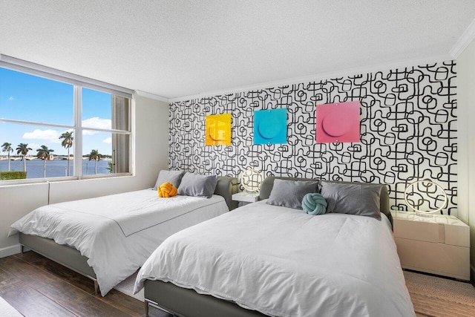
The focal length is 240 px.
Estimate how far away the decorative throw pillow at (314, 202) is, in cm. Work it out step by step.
Edge pixels: (301, 204), (327, 204)
Real size ≈ 29.5 cm
Size in pixels = 327 − 301 = 26 px
Distance from the camera = focal length × real size ÷ size in pixels = 240 × 29.5 ÷ 26 = 272.3 cm
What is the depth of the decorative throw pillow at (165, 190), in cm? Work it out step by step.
Edge pixels: (156, 190), (177, 190)
Real size ≈ 31.1 cm
Size in pixels = 177 − 156 = 21 px
Distance from the camera = focal length × real size ÷ size in pixels = 240 × 31.1 ÷ 21 = 355.4 cm
